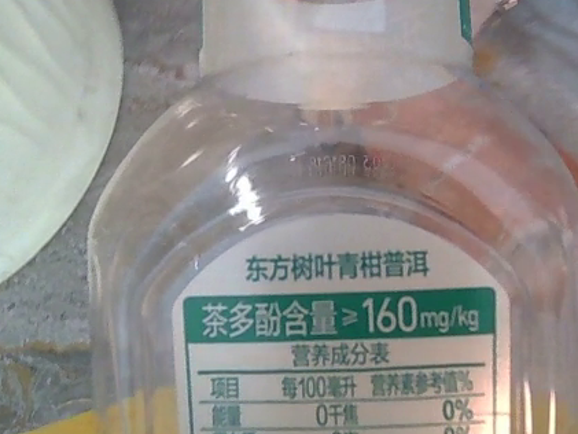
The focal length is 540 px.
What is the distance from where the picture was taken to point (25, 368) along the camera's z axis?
0.221 meters

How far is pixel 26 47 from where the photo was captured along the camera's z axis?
175mm

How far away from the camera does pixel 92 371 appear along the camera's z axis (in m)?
0.216

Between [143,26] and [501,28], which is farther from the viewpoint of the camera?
[143,26]

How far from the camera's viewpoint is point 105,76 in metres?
0.229

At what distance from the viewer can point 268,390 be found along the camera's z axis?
6.0 cm

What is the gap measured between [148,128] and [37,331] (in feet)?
0.310

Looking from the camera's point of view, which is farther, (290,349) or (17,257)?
(17,257)

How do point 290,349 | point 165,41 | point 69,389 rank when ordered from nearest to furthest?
point 290,349
point 69,389
point 165,41

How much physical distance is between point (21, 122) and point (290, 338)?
0.157 meters

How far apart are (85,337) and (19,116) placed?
8.9 cm

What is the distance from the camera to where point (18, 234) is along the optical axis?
0.214 m

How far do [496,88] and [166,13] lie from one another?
0.155 meters

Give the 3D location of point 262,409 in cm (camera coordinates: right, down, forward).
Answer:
(-0.3, 2.1, 6.0)

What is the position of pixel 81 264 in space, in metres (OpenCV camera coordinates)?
(-0.084, 0.019, 0.229)

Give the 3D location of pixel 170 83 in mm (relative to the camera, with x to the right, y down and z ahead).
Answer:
(-52, -60, 247)

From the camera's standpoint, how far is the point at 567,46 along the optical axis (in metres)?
0.229

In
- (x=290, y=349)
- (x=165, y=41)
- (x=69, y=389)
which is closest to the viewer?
(x=290, y=349)

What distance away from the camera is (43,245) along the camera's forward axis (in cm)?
23.2

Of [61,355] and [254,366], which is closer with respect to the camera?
[254,366]

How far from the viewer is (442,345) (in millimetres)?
58

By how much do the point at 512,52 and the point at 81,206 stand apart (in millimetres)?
199

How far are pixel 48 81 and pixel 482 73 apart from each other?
172mm
